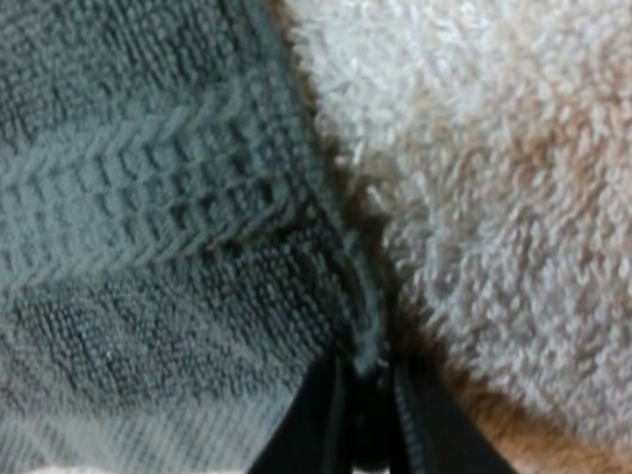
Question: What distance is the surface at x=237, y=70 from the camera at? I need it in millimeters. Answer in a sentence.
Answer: Along the camera's viewing axis, the surface at x=237, y=70 is 114 millimeters out.

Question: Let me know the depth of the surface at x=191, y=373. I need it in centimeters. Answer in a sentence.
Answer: The surface at x=191, y=373 appears at a camera distance of 14.5 centimeters.

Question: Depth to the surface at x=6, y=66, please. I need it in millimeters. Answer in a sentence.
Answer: From the viewpoint of this photo, the surface at x=6, y=66 is 132 millimeters away.

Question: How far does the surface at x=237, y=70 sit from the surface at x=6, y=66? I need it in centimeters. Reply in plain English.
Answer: Straight-line distance, the surface at x=6, y=66 to the surface at x=237, y=70: 4.8 centimeters.

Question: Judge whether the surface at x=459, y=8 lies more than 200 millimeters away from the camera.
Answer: No

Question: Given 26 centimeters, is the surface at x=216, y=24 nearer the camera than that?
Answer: Yes

